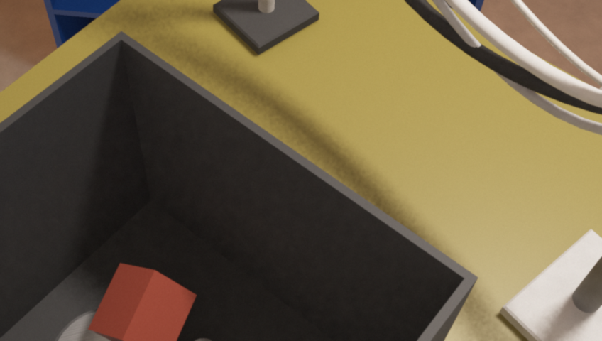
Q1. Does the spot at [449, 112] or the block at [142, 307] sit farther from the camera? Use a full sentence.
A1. Of the spot at [449, 112] and the block at [142, 307], the one farther from the camera is the spot at [449, 112].

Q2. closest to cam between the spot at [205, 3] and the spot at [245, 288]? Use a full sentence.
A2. Checking the spot at [205, 3] against the spot at [245, 288], the one with less depth is the spot at [245, 288].

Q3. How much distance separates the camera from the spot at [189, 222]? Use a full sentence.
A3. From the lens, the spot at [189, 222] is about 28.6 inches away.

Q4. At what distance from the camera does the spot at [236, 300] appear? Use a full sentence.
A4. Along the camera's viewing axis, the spot at [236, 300] is 27.6 inches out.

